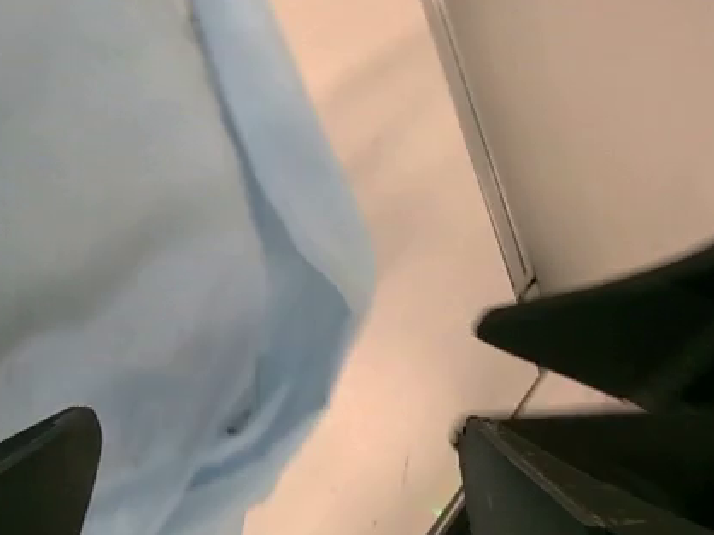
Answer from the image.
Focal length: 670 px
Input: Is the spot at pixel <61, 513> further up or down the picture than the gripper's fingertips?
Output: down
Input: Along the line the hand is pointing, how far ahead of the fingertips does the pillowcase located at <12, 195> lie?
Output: 0.184 meters
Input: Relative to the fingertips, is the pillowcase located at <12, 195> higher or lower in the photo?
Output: higher
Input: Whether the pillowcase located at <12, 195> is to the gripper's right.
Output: no
